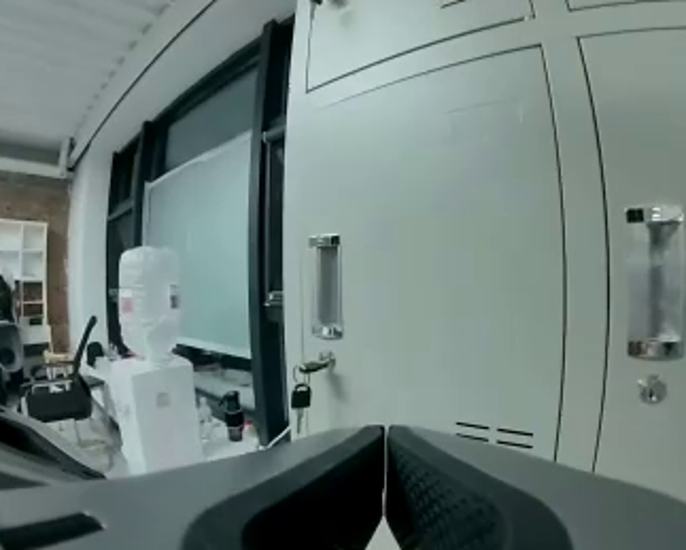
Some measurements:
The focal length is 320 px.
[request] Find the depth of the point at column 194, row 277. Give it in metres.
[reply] 2.085 metres
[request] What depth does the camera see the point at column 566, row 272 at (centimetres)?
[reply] 19.9 centimetres
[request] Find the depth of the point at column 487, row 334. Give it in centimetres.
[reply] 23.6 centimetres
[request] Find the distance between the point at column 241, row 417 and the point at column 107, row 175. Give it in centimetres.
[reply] 324.7 centimetres
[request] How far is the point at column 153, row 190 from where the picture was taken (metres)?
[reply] 2.608 metres
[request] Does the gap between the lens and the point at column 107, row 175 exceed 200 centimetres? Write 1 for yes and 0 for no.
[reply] 1
